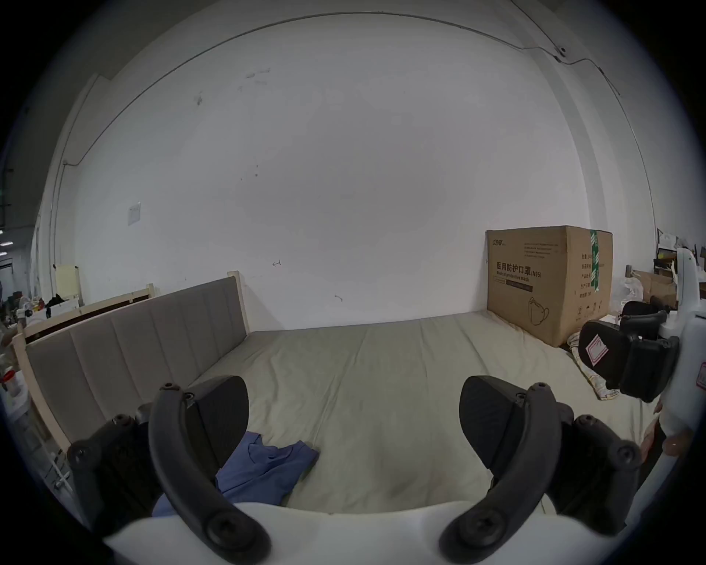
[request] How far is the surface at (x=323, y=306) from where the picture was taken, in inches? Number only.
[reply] 45.9
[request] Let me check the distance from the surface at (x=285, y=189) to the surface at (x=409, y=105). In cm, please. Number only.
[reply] 92.2
